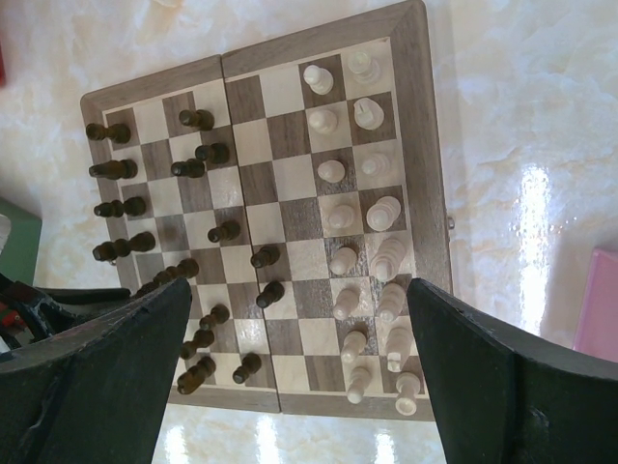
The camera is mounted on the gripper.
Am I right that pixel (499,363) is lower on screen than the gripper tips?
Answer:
Yes.
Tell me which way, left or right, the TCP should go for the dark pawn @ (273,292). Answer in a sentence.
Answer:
Relative to the end effector, the dark pawn @ (273,292) falls on the left.
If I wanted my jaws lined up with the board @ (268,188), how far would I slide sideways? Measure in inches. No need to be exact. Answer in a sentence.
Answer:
The lateral offset of the board @ (268,188) from the gripper fingertips is 1 in to the left.
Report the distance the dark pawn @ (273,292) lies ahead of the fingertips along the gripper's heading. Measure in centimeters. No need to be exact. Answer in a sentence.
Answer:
The dark pawn @ (273,292) lies ahead of the gripper tips, along the gripper axis, by 7 cm.
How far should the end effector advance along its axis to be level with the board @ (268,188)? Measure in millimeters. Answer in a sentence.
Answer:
Only counting the approach direction, the board @ (268,188) is forward of the fingertip plane by 128 mm.
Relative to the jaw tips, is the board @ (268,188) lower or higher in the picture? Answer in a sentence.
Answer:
The board @ (268,188) is higher in the picture.
